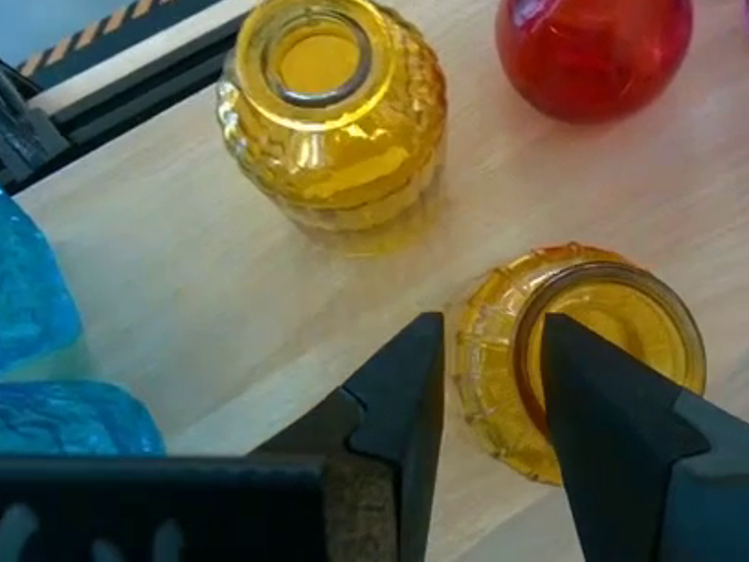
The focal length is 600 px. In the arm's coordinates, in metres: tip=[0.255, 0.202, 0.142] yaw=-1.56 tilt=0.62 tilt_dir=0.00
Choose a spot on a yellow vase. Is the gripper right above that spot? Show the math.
Yellow vase: pixel (335, 85)
Spot straight below the gripper: (497, 343)
Error right in the image: about -0.035 m
Error up in the image: about 0.058 m
Image right, in the arm's axes = (cos(yaw), sin(yaw)) = (cos(-1.56), sin(-1.56)) = (0.011, -1.000)
Image up, in the arm's axes = (-sin(yaw), cos(yaw)) = (1.000, 0.011)
Move = error right * image right + error up * image up = -0.035 * (0.011, -1.000) + 0.058 * (1.000, 0.011) = (0.058, 0.036) m
New position = tip + move = (0.255, 0.202) + (0.058, 0.036) = (0.313, 0.238) m
Length of the move = sqrt(0.058^2 + 0.036^2) = 0.068 m
Lined up (within 0.02 m)? 0.068 >= 0.02, so no
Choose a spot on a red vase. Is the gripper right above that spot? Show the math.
Red vase: pixel (595, 10)
Spot straight below the gripper: (497, 343)
Error right in the image: about 0.036 m
Error up in the image: about 0.103 m
Image right, in the arm's axes = (cos(yaw), sin(yaw)) = (cos(-1.56), sin(-1.56)) = (0.011, -1.000)
Image up, in the arm's axes = (-sin(yaw), cos(yaw)) = (1.000, 0.011)
Move = error right * image right + error up * image up = 0.036 * (0.011, -1.000) + 0.103 * (1.000, 0.011) = (0.103, -0.035) m
New position = tip + move = (0.255, 0.202) + (0.103, -0.035) = (0.358, 0.167) m
Length of the move = sqrt(0.103^2 + (-0.035)^2) = 0.109 m
Lined up (within 0.02 m)? 0.109 >= 0.02, so no
